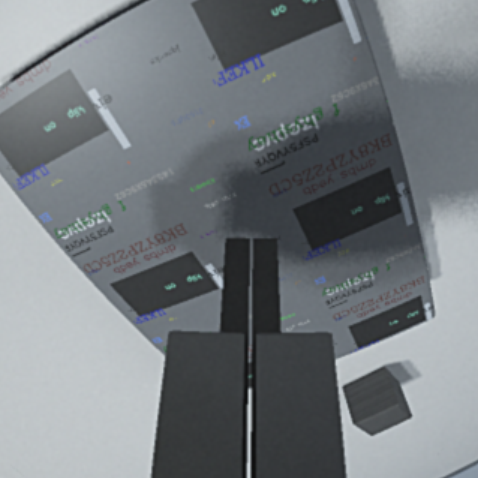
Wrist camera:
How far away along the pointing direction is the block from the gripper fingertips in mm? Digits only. 7
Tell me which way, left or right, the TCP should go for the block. right
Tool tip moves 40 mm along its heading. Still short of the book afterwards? No.
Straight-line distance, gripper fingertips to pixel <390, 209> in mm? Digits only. 54
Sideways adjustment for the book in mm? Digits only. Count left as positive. 8
